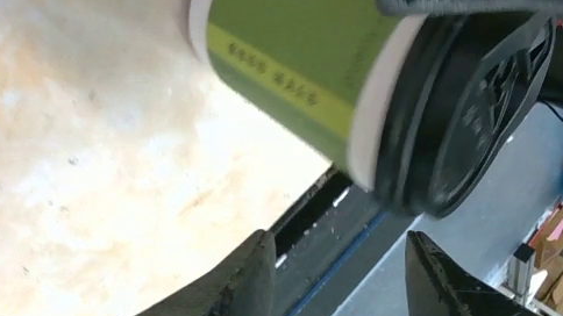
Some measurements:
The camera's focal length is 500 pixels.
<question>I'm aiming for the black lid at (x=472, y=74): left or right from here?</question>
<answer>Right.</answer>
